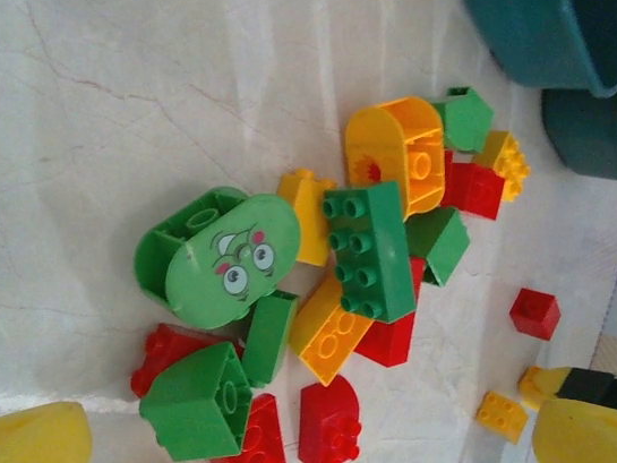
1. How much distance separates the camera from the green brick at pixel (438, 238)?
10.3 inches
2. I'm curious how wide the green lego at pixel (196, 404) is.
1.7 inches
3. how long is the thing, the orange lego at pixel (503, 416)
1.8 inches
